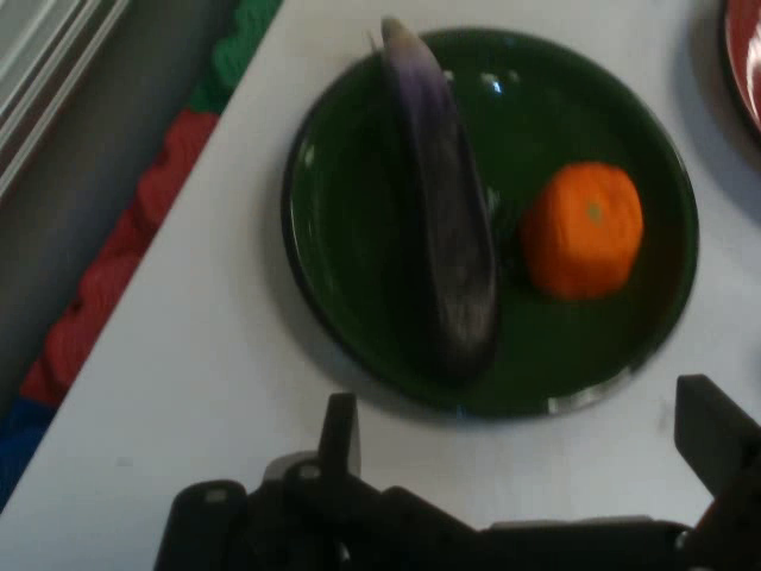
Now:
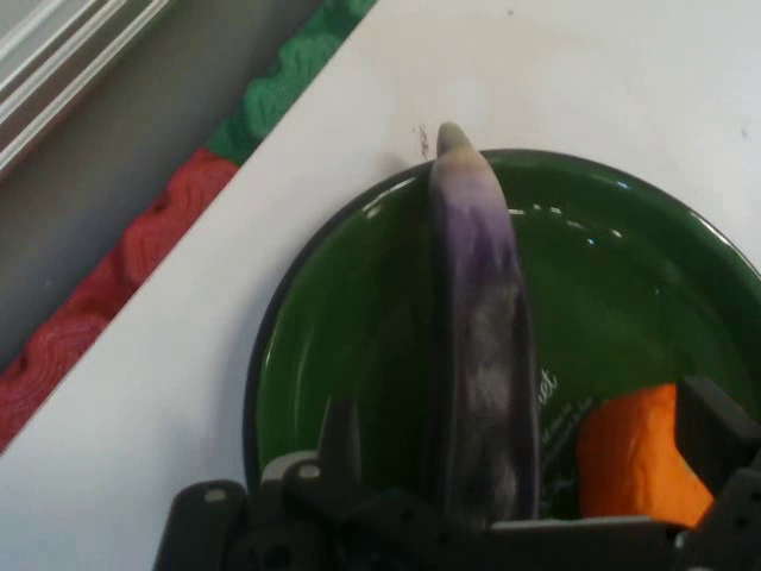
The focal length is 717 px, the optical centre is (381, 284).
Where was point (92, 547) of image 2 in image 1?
[195, 355]
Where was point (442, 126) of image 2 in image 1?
[383, 20]
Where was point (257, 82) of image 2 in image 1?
[220, 43]
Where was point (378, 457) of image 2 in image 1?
[382, 264]
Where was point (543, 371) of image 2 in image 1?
[488, 188]
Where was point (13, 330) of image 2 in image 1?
[63, 278]
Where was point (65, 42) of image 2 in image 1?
[72, 22]
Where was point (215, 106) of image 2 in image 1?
[188, 69]
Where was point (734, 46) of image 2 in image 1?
out of view
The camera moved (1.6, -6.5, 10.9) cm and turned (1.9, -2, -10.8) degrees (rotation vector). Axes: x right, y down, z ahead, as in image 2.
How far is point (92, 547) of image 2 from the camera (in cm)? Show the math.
In image 1: (195, 355)
Lens distortion: small
With the camera's turn undone = (195, 355) rotated by (-1.9, 2, 10.8) degrees = (209, 345)
Disparity in y = 345 − 547 = -202 px
Pixels from centre = 345 − 284 = 61 px
Depth = (focal length × move down − pixels from centre × move ahead) ÷ disparity = (717 × (-6.5) − 61 × 10.9) ÷ (-202) = (-4660.5 − 664.9) ÷ (-202) = -5325.4 ÷ (-202) = 26.4 cm
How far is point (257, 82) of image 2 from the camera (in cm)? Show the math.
In image 1: (220, 43)
Lens distortion: small
With the camera's turn undone = (220, 43) rotated by (-1.9, 2, 10.8) degrees = (292, 47)
Disparity in x = 292 − 257 = 35 px
Pixels from centre = 292 − 381 = -89 px
Depth = (focal length × move right − pixels from centre × move ahead) ÷ disparity = (717 × 1.6 − (-89) × 10.9) ÷ 35 = (1147.2 − (-970.1)) ÷ 35 = 2117.3 ÷ 35 = 60.5 cm
